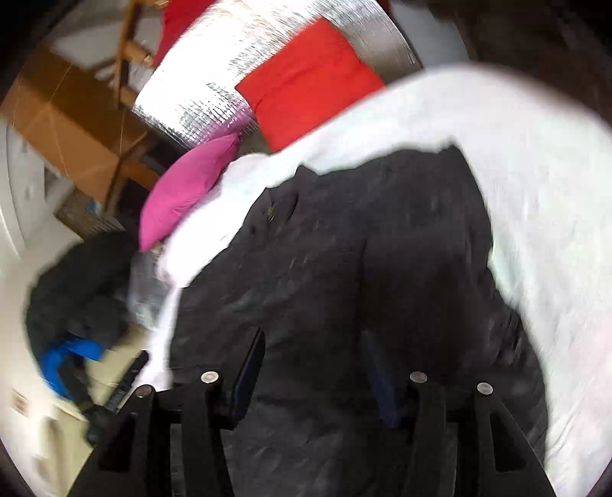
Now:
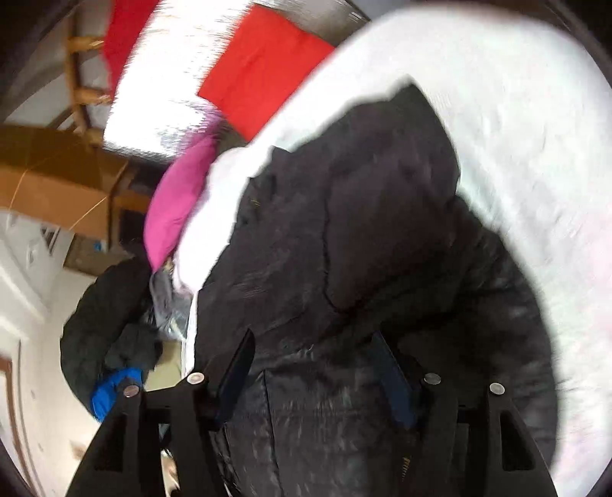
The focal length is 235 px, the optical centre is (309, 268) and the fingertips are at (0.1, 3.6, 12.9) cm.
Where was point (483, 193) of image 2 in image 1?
[509, 269]
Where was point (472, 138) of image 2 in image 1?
[509, 216]
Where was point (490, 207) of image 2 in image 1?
[513, 283]
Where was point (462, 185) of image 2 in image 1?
[492, 258]
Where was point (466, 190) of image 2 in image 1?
[495, 263]
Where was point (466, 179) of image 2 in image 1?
[497, 253]
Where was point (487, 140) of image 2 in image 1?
[523, 221]
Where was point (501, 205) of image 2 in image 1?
[524, 283]
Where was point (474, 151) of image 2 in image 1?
[509, 228]
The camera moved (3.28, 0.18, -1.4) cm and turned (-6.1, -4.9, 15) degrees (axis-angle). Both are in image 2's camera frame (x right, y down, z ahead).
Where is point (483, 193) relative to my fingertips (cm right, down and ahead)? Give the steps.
Match in image 1: (509, 269)
Lens distortion: too large to triangulate
Depth by eye ~ 13.9 cm
Right of the camera ~ 13.6 cm
Down from the camera ~ -5.8 cm
Offset = (right, down, depth) - fingertips = (13.6, -5.8, 13.9) - (0.1, 3.6, 12.9) = (13.5, -9.4, 1.0) cm
Is that point where the fingertips would close? no
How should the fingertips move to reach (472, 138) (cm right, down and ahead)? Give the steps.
Match in image 1: (509, 216)
Lens distortion: too large to triangulate
Depth by eye ~ 14.0 cm
Right of the camera ~ 13.8 cm
Down from the camera ~ -11.0 cm
Offset = (right, down, depth) - fingertips = (13.8, -11.0, 14.0) - (0.1, 3.6, 12.9) = (13.7, -14.6, 1.1) cm
Is that point where the fingertips would close? no
